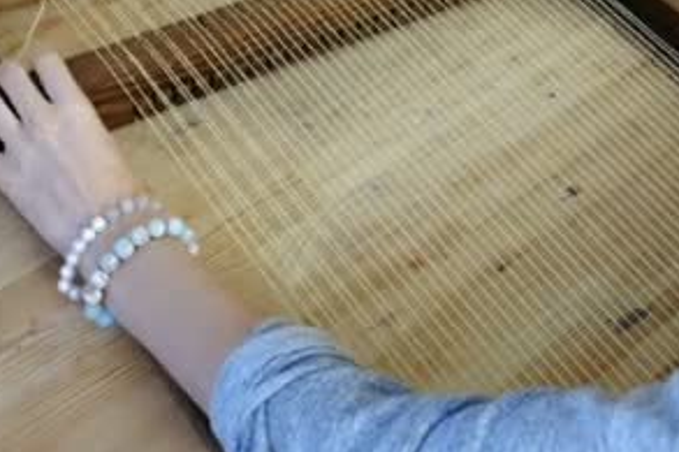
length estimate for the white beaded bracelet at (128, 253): 7.3 cm
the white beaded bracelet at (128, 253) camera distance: 85.1 cm
